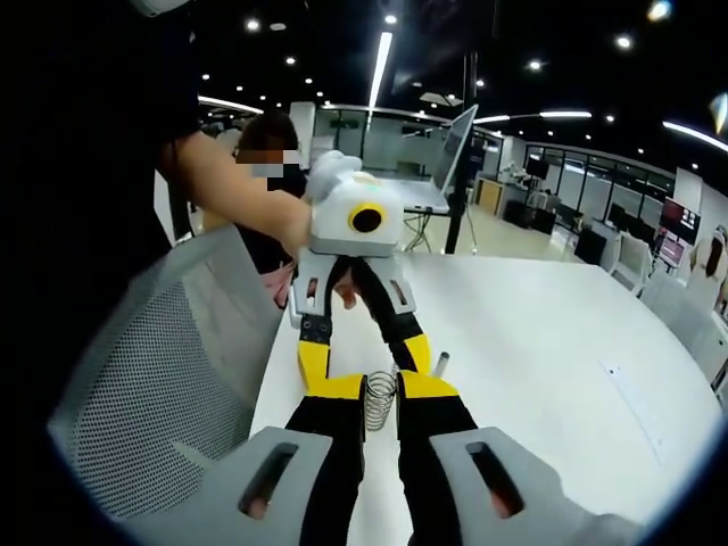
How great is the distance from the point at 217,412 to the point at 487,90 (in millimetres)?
5534

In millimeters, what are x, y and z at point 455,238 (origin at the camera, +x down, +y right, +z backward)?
(-100, 262, -729)

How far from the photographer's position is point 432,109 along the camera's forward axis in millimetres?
4755

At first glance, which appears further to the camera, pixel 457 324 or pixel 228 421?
pixel 457 324

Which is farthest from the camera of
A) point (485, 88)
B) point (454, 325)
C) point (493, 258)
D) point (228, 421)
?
point (485, 88)

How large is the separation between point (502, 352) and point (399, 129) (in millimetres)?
5815

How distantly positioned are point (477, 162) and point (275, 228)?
613.9cm

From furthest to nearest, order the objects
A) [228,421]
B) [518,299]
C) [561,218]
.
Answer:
[561,218]
[518,299]
[228,421]

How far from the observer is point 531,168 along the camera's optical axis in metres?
3.687

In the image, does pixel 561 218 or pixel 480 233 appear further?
pixel 561 218

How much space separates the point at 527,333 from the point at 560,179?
596.2 centimetres

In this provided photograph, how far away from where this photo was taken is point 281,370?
0.912 feet

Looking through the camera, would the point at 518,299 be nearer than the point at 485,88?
Yes

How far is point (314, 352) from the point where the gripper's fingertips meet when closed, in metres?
0.051

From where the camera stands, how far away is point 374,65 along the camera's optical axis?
334.3 centimetres

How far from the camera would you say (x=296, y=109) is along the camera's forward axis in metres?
4.678

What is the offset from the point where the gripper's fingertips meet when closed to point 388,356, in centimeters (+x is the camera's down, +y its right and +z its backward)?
(5.9, 1.8, -19.6)

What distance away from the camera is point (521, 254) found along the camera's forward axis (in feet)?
9.550

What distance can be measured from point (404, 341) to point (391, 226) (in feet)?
0.293

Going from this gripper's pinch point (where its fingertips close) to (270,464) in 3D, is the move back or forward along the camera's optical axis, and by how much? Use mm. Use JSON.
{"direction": "back", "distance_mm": 82}

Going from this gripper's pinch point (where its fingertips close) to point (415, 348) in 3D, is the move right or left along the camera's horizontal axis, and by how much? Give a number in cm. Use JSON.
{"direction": "right", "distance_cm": 2.9}

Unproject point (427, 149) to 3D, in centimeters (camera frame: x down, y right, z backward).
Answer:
(-283.6, 128.2, -510.1)

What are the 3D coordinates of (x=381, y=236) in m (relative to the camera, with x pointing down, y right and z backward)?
(-0.027, 0.007, -0.191)

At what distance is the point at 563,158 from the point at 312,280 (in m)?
6.413

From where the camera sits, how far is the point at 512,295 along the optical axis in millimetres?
495

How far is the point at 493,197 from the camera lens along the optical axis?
4421 mm

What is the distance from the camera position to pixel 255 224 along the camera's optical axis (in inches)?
10.12
